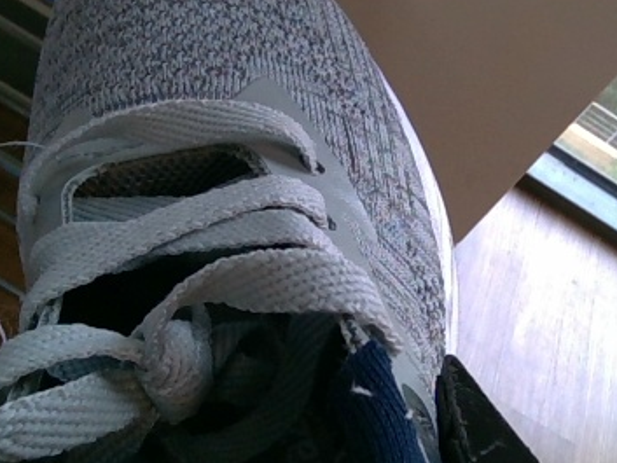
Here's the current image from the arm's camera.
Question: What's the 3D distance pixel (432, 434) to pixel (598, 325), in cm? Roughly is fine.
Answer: 113 cm.

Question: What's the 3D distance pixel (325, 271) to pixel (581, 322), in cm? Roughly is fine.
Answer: 111 cm.

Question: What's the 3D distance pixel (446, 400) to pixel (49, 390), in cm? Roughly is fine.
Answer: 5 cm.

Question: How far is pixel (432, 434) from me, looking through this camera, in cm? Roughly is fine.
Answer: 8 cm.

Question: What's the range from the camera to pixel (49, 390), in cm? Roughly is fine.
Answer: 8 cm.

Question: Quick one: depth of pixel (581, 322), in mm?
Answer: 1088 mm.

